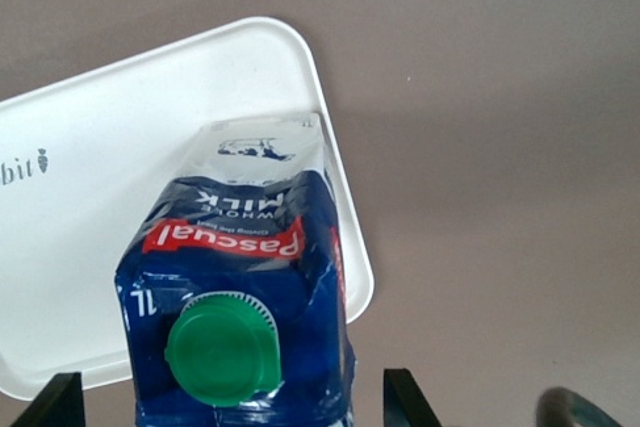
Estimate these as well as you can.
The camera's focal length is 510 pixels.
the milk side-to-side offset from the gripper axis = 0.2 cm to the right
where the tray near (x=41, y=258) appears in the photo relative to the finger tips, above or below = above
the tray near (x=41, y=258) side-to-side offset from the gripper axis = 14.8 cm to the left
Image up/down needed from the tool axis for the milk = up
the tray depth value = 36.0 cm
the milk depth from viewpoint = 15.4 cm
